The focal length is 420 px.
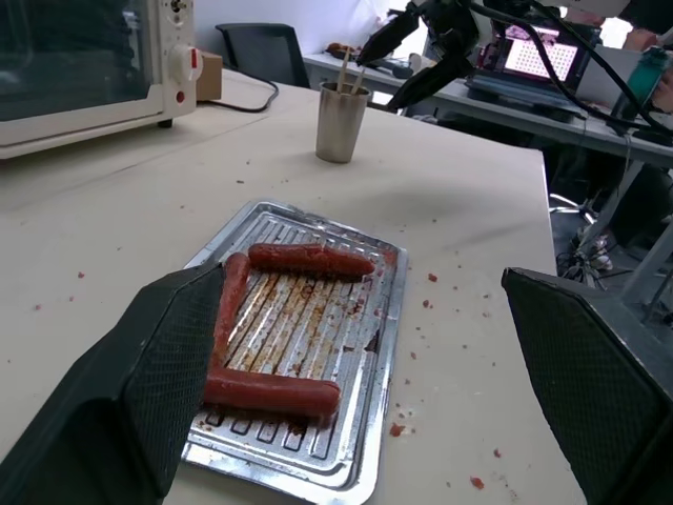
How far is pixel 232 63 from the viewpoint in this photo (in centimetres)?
102.0

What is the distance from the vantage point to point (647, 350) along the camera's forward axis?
62 mm

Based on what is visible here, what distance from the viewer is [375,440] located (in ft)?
0.63

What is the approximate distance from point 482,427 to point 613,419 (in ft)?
0.53

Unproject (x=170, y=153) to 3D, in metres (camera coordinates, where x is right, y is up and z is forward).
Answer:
(-0.178, 0.114, 0.458)

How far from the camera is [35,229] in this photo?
0.30 metres

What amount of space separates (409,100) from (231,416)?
361 mm

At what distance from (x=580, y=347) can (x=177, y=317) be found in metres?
0.07

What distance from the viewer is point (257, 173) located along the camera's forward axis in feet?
1.47

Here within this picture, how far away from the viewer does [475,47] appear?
0.38 metres

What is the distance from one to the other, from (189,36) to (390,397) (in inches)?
17.34

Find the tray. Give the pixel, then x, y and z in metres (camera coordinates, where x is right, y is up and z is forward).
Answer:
(317,317), at (-0.009, -0.039, 0.262)

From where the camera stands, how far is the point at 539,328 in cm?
8.6

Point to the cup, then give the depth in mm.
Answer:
[342, 120], 487 mm

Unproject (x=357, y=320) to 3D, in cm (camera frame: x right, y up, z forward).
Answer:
(1.6, -4.1, 26.6)

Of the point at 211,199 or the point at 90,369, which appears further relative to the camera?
the point at 211,199

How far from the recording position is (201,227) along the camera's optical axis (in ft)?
1.10

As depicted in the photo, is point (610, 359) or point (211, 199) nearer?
point (610, 359)
